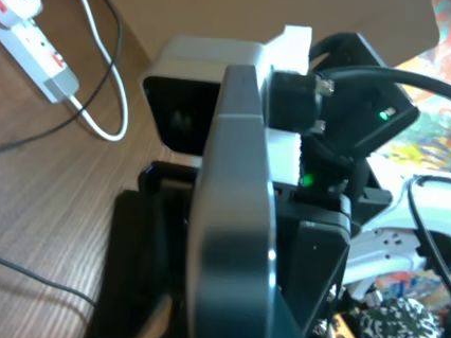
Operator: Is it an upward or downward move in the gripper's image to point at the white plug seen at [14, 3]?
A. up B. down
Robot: A
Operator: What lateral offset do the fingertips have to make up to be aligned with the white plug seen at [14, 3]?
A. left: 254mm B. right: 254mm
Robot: A
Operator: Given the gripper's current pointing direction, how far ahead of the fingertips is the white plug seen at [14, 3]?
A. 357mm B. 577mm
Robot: A
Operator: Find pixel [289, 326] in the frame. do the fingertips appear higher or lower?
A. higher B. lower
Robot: A
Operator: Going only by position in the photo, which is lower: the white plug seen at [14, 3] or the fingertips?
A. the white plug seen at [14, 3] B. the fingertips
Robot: B
